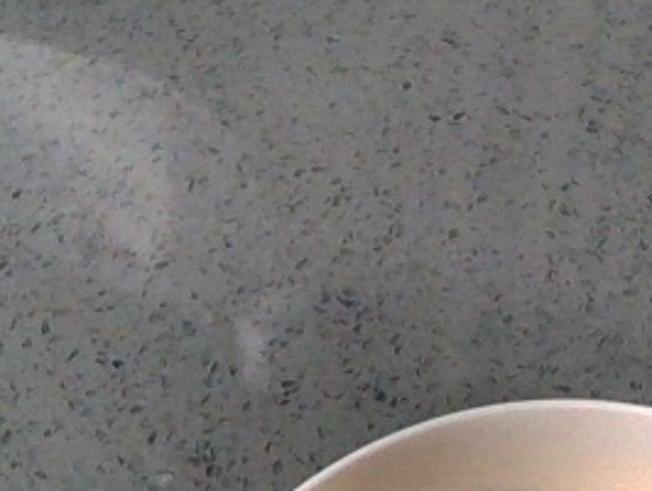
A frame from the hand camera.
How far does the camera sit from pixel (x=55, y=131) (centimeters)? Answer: Approx. 25.9 centimeters.
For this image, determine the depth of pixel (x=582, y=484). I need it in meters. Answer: Approx. 0.134 meters.
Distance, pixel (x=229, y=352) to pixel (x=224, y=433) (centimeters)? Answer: Approx. 2.0 centimeters.
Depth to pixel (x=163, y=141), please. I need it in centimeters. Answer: Approx. 25.4 centimeters.
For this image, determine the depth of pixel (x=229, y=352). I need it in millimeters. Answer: Approx. 207 millimeters.
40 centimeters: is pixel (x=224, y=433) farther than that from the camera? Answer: No.
